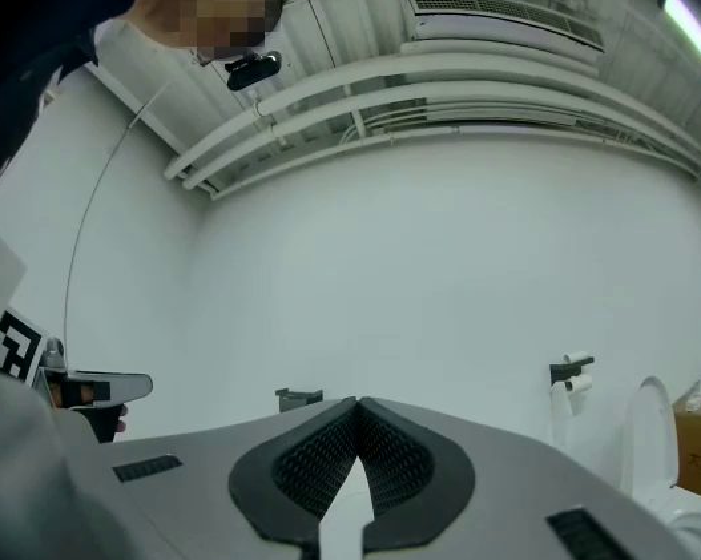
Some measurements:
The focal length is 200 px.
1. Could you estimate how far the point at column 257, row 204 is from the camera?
1.388 metres or so.
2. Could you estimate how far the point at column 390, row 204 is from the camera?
1.026 metres or so.
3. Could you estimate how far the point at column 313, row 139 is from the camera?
1.506 metres or so.
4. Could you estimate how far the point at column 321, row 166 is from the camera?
1.324 metres or so.
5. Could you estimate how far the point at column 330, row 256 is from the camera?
1.012 metres or so.
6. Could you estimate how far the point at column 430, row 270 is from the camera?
0.833 metres or so.
